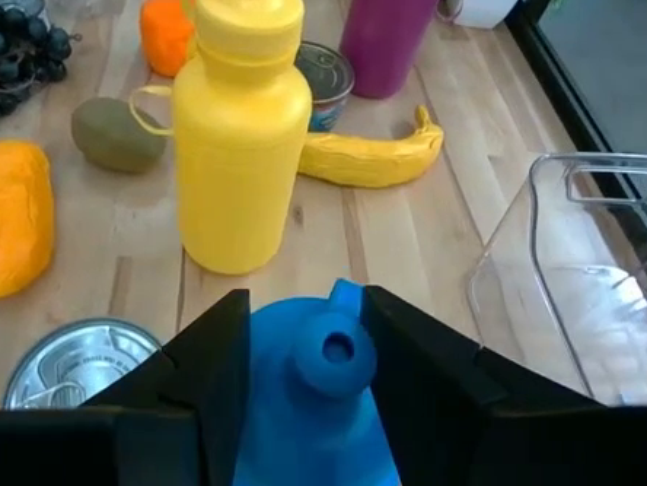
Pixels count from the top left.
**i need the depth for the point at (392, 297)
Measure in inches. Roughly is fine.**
Depth: 4 in.

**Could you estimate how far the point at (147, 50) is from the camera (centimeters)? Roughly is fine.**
Depth: 41 cm.

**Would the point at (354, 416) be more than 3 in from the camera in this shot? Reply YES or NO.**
YES

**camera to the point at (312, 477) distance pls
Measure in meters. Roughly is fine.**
0.10 m.

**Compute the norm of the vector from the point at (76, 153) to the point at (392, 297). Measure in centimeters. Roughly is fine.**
They're about 34 cm apart.

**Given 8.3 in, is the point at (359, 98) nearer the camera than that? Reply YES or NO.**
NO

